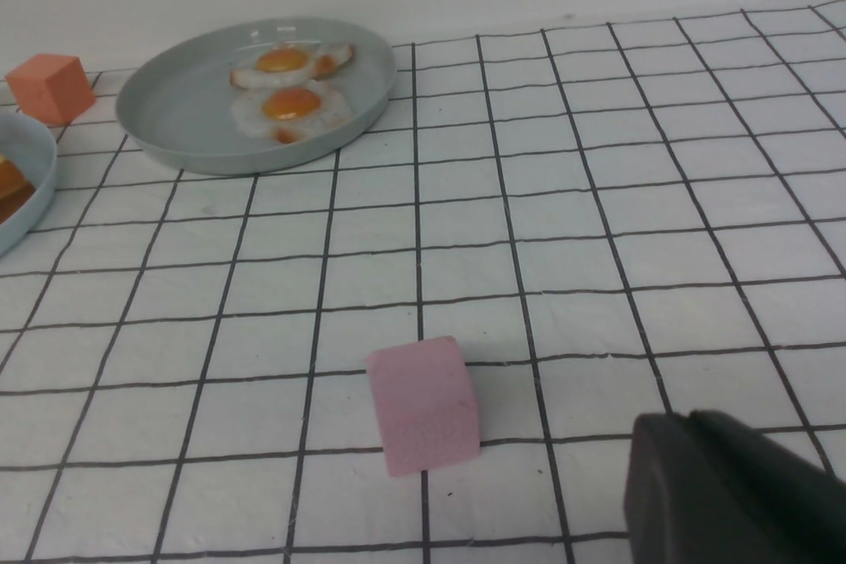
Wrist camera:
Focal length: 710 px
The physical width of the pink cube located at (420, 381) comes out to 35 mm.
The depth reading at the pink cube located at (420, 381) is 256 mm.
